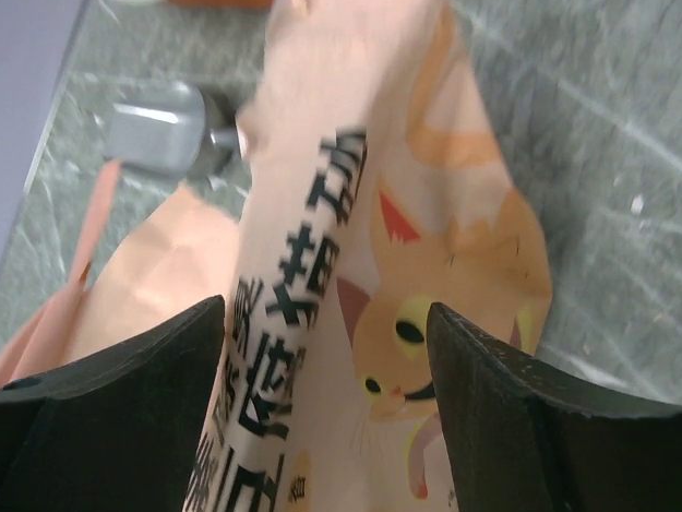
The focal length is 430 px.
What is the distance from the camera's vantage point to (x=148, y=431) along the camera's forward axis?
92 millimetres

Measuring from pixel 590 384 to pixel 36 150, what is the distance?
0.618 m

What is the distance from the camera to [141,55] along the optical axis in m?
0.429

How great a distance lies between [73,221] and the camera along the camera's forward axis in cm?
45.6

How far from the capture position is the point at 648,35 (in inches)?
8.60

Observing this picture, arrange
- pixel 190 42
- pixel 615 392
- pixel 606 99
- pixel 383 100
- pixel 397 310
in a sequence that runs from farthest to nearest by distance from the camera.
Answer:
pixel 190 42, pixel 606 99, pixel 397 310, pixel 383 100, pixel 615 392

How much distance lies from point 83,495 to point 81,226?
1.464 feet

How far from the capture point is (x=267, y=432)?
0.366 ft

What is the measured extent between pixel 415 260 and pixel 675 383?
14.6 cm

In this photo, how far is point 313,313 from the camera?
0.399ft

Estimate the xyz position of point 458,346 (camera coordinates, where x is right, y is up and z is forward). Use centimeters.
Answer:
(3.0, -2.3, 10.9)

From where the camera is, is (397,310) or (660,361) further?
(660,361)

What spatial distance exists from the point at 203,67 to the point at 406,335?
1.093ft

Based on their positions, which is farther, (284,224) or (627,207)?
(627,207)

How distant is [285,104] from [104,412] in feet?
0.309

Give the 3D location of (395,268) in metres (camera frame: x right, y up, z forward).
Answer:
(0.020, -0.004, 0.157)

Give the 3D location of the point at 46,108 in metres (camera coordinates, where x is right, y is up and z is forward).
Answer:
(-0.354, 0.177, 0.511)

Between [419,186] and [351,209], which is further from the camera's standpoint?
[419,186]

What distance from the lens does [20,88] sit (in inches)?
19.47

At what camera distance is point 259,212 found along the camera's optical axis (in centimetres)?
12.7

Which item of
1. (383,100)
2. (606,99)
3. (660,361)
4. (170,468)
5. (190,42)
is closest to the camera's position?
(170,468)

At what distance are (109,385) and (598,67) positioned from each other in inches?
10.51

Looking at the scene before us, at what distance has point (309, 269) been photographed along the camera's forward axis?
0.116 meters
